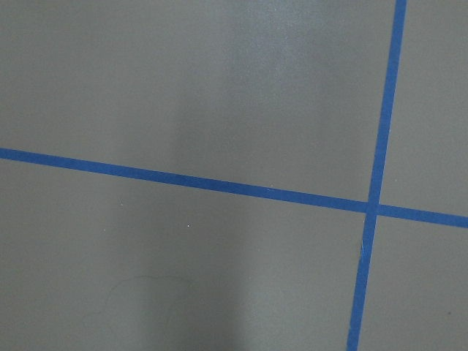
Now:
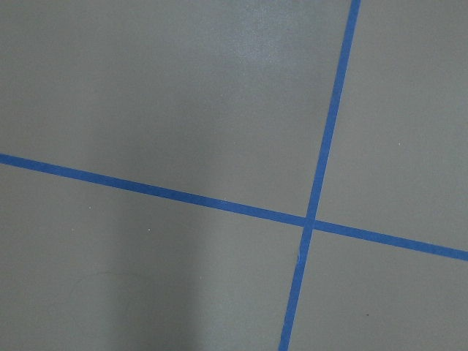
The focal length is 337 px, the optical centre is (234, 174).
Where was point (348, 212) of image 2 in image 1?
[418, 192]
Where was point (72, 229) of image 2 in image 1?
[104, 230]
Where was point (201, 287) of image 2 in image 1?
[251, 287]
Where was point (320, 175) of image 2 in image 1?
[381, 152]
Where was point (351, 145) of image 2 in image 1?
[416, 113]
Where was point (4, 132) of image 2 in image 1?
[25, 128]
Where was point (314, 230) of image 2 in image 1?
[378, 216]
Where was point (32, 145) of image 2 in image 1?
[56, 140]
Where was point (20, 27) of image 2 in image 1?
[36, 12]
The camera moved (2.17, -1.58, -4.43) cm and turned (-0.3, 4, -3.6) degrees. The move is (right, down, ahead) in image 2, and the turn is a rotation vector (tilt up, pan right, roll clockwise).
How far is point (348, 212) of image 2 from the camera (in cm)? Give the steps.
Same point in image 1: (418, 192)
Lens distortion: small
Corrected for the turn = (418, 192) rotated by (0.3, -4, 3.6) degrees = (387, 200)
Parallax in x = 387 - 348 = 39 px
Pixels from centre = 387 - 234 = 153 px
Depth = (focal length × move right - pixels from centre × move ahead) / parallax = (337 × 2.17 - 153 × (-4.43)) / 39 = (731.29 - (-677.79)) / 39 = 1409.08 / 39 = 36.1 cm
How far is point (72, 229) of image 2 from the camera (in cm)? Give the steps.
Same point in image 1: (104, 230)
Lens distortion: small
Corrected for the turn = (104, 230) rotated by (0.3, -4, 3.6) degrees = (73, 221)
Parallax in y = 221 - 229 = -8 px, too small to triangulate
Depth by eye ≈ 35.5 cm
